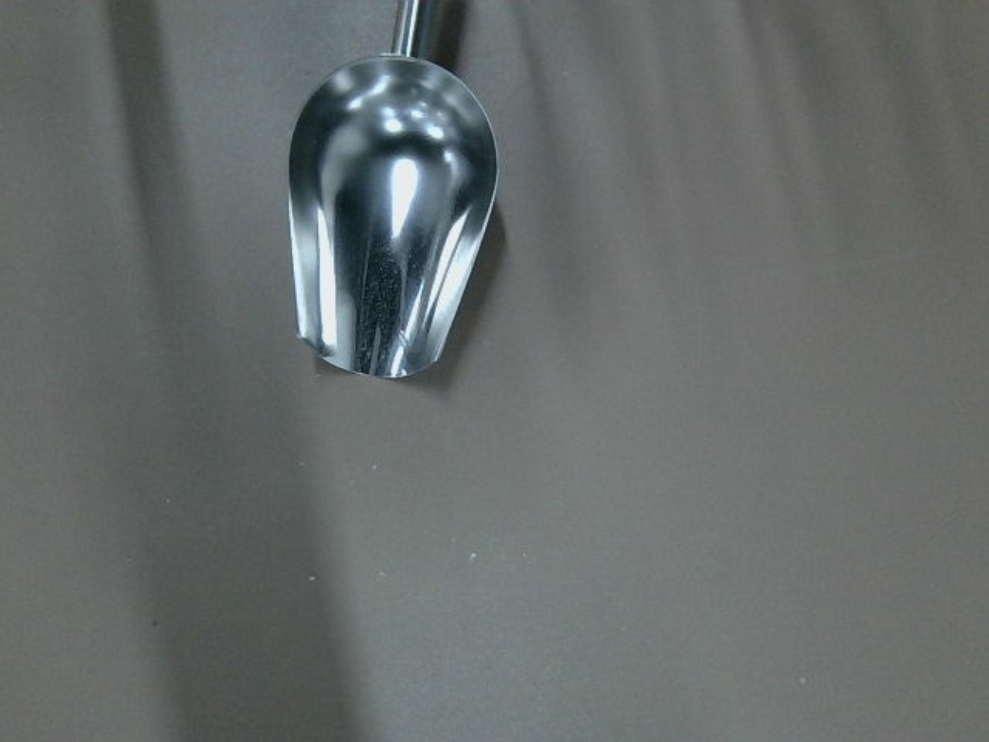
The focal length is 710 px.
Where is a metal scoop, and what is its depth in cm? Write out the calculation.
Position in the image: (393, 161)
Edge pixels: (289, 188), (495, 188)
Size in pixels = 495 - 289 = 206 px
True size ≈ 9.8 cm
Depth = focal length · true size / size in pixels = 710 · 9.8 / 206 = 33.8 cm
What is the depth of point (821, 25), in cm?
39.5
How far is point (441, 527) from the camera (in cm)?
36.7
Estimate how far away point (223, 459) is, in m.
0.360
